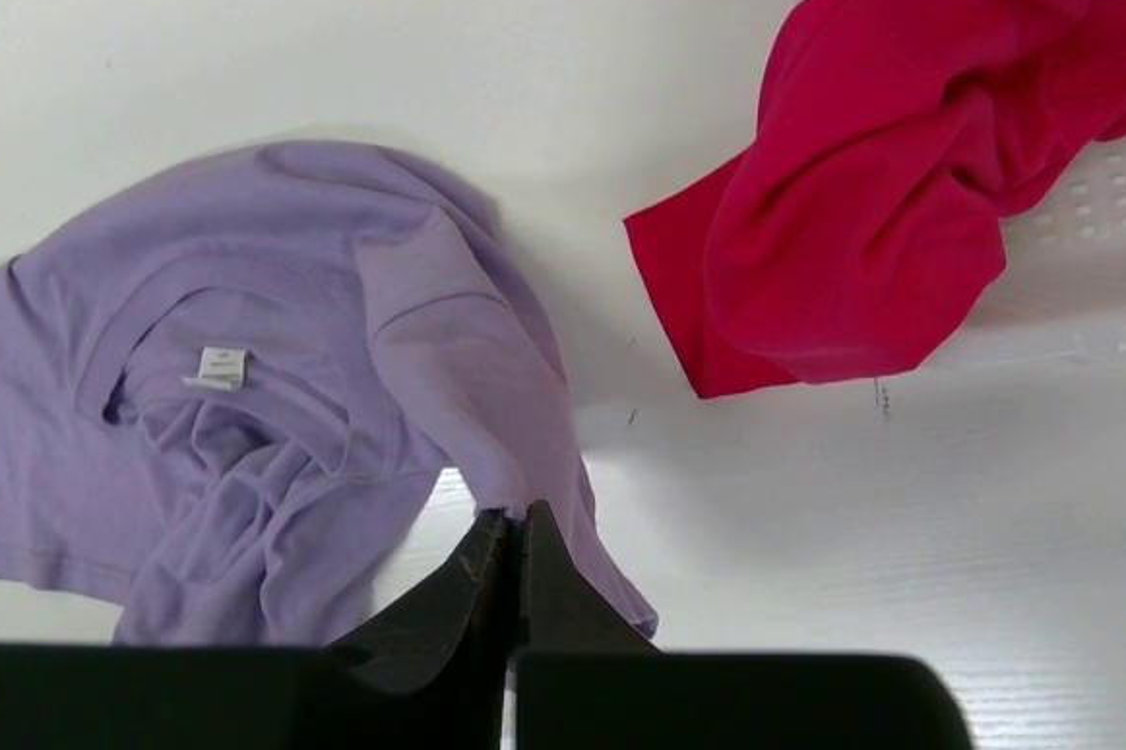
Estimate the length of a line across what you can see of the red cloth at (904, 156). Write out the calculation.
Real size ≈ 10.4 cm
Endpoints: (779, 37), (1003, 250)
Apparent size = √((1003 - 779)² + (250 - 37)²) = 309 px
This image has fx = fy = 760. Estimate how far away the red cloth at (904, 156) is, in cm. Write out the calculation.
Distance = focal length × real size / apparent size = 760 × 10.4 / 309 = 25.6 cm
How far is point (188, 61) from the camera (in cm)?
42.9
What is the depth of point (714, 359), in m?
0.36
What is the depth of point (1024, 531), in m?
0.35
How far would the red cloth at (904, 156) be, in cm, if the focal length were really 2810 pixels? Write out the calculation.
Distance = focal length × real size / apparent size = 2810 × 10.4 / 309 = 94.6 cm
